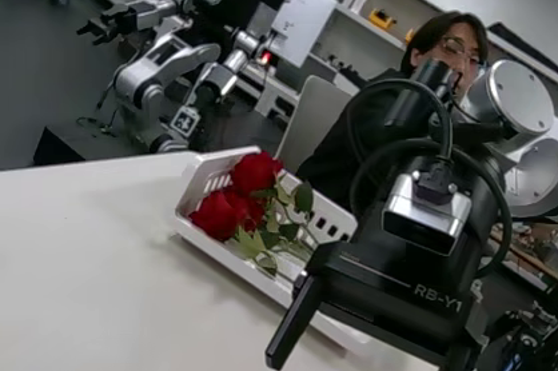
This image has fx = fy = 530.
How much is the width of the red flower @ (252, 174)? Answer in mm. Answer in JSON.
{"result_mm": 86}

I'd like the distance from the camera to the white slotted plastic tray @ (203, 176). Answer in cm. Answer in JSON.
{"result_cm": 77.1}

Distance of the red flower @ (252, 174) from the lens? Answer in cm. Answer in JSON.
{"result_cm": 82.8}

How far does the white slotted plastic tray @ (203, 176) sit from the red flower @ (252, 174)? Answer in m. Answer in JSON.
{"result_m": 0.088}

